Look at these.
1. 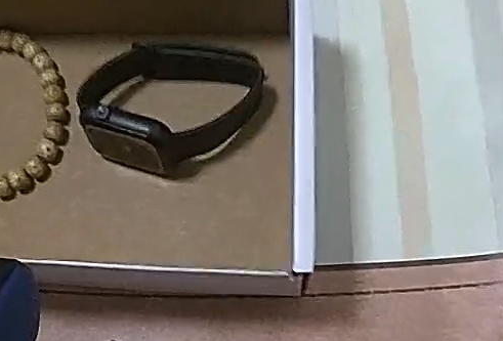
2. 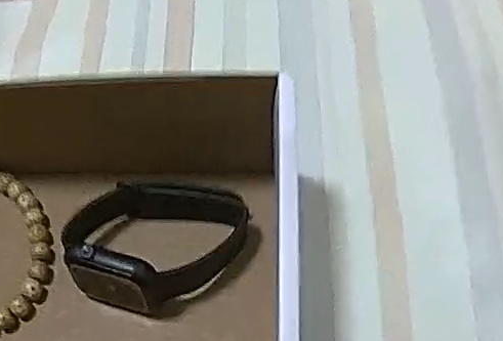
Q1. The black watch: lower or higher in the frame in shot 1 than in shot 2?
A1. higher

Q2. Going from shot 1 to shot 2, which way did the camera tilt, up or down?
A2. up

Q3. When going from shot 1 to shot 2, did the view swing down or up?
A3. up

